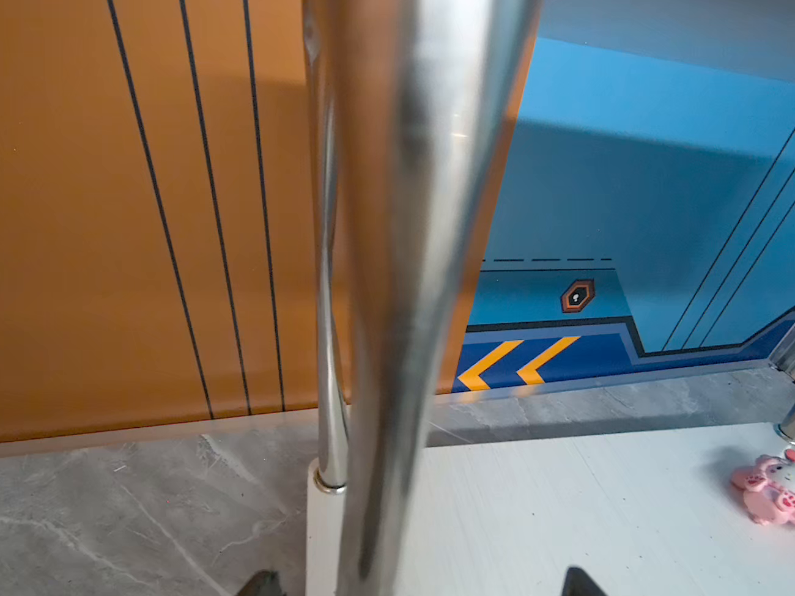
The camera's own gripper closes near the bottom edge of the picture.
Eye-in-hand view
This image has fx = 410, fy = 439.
Input: Does the pink toy @ (788, 494) lie left or right of the jaws?
A. left
B. right
Output: B.
